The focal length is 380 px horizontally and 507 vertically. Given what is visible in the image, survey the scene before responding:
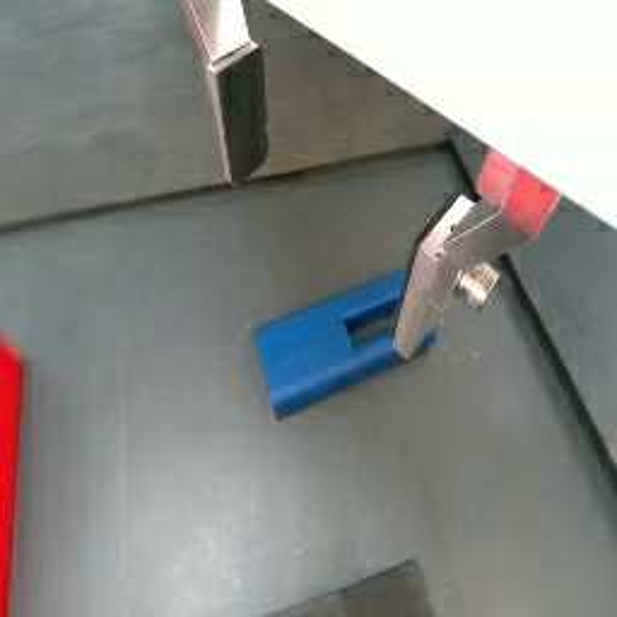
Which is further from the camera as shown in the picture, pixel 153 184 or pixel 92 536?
pixel 153 184

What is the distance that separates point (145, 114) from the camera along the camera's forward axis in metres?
0.254

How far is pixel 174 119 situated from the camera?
257mm

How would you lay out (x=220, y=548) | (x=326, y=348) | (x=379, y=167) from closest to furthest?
(x=220, y=548)
(x=326, y=348)
(x=379, y=167)

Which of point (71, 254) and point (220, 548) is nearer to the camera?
point (220, 548)

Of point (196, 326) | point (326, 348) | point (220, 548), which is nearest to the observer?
point (220, 548)

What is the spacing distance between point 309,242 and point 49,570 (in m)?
0.198

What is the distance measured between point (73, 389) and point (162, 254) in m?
0.083

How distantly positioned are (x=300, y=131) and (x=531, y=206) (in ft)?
0.670

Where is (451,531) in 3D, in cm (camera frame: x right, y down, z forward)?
(7.5, 8.4, 18.7)

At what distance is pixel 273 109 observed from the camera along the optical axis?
265 mm

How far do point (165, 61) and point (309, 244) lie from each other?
0.133 m

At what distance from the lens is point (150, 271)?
24.9 cm

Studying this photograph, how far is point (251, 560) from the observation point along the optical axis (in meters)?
0.181

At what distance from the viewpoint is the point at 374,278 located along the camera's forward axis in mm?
248

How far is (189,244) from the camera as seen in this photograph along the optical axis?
259 mm

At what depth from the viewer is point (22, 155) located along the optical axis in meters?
0.248

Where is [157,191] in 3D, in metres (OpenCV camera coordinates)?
(-0.102, -0.062, 0.266)

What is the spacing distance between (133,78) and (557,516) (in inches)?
12.45

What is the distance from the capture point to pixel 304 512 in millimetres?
190

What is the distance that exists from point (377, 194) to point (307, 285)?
8.1 centimetres

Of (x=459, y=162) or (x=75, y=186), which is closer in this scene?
(x=75, y=186)

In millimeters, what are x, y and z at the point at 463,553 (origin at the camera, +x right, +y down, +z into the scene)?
(80, 90, 183)
